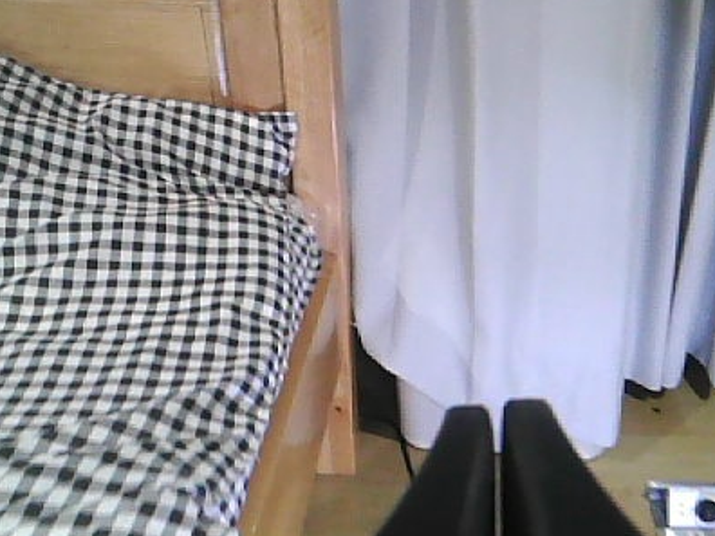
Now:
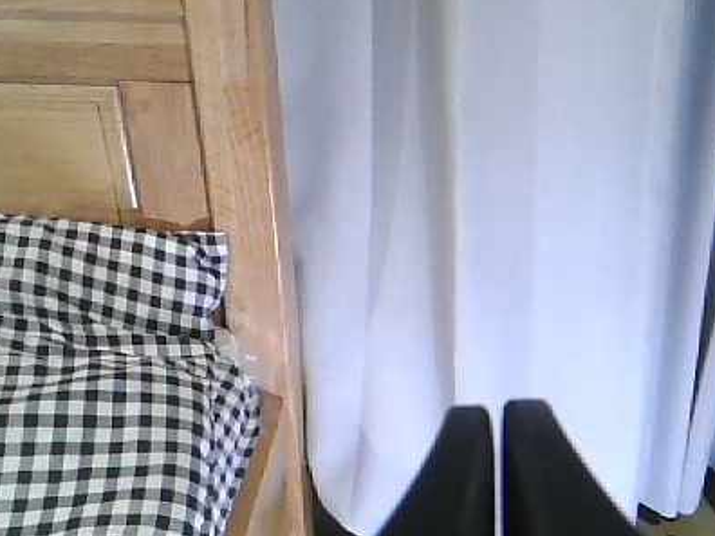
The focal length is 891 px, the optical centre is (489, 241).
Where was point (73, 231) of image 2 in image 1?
[179, 108]
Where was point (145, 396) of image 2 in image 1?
[241, 219]
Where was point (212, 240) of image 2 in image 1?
[284, 119]
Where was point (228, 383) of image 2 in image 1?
[297, 229]
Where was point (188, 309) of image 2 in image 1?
[266, 171]
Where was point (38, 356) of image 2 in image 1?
[159, 192]
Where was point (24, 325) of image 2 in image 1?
[144, 175]
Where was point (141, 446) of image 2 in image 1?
[241, 249]
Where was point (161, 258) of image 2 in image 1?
[246, 131]
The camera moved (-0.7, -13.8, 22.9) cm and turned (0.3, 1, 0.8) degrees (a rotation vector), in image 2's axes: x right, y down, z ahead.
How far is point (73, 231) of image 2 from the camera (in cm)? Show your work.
In image 1: (179, 108)
Lens distortion: small
Corrected for the turn = (179, 108) rotated by (-0.3, -1, -0.8) degrees = (160, 116)
Disparity in y = 116 - 231 = -115 px
Pixels from centre = 116 - 241 = -125 px
Depth = (focal length * move down - pixels from centre * move ahead) / disparity = (891 * (-13.8) - (-125) * 22.9) / (-115) = (-12295.8 - (-2862.5)) / (-115) = -9433.3 / (-115) = 82.0 cm
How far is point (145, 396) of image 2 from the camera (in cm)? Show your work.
In image 1: (241, 219)
Lens distortion: small
Corrected for the turn = (241, 219) rotated by (-0.3, -1, -0.8) degrees = (224, 227)
Disparity in y = 227 - 396 = -169 px
Pixels from centre = 227 - 241 = -14 px
Depth = (focal length * move down - pixels from centre * move ahead) / disparity = (891 * (-13.8) - (-14) * 22.9) / (-169) = (-12295.8 - (-320.6)) / (-169) = -11975.2 / (-169) = 70.9 cm
